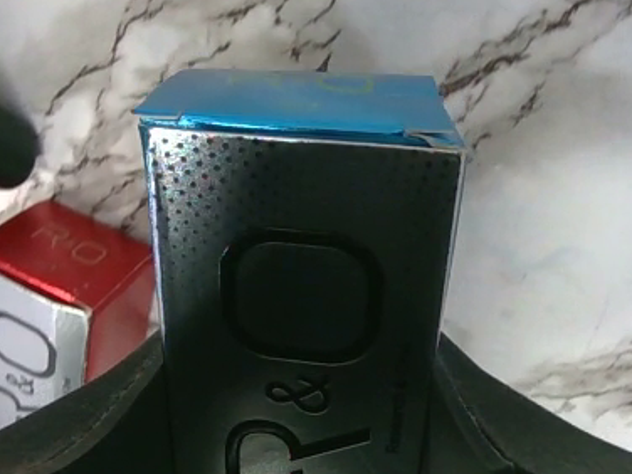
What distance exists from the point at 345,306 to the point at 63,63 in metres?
0.150

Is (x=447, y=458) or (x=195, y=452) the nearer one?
(x=447, y=458)

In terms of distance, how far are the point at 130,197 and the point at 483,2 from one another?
13.1 cm

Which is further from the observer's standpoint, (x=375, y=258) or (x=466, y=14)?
(x=466, y=14)

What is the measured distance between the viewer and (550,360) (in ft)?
0.679

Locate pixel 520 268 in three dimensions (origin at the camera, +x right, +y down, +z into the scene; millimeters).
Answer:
(60, 9, 194)

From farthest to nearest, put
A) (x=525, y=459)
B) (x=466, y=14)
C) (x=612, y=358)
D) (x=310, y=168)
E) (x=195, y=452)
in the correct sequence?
(x=612, y=358) → (x=466, y=14) → (x=195, y=452) → (x=310, y=168) → (x=525, y=459)

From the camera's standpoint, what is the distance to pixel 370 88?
114 millimetres

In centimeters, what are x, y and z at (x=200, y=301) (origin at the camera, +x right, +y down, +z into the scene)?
(-1.8, 1.0, 10.6)

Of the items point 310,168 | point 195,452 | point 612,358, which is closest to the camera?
point 310,168

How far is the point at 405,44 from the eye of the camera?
0.172 metres

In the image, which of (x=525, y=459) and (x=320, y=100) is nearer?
(x=525, y=459)

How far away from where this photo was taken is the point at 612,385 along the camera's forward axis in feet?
0.671

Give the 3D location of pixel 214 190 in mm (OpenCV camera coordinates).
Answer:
(-15, -7, 96)

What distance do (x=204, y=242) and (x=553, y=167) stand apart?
0.113 m

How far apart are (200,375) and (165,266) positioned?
21 mm

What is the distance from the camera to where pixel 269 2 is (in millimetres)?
178

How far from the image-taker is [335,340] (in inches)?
4.16

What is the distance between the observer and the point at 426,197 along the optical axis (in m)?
0.092

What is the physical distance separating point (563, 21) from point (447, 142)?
89mm

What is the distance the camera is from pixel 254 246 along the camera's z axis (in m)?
0.100

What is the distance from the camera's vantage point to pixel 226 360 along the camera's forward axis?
0.362ft
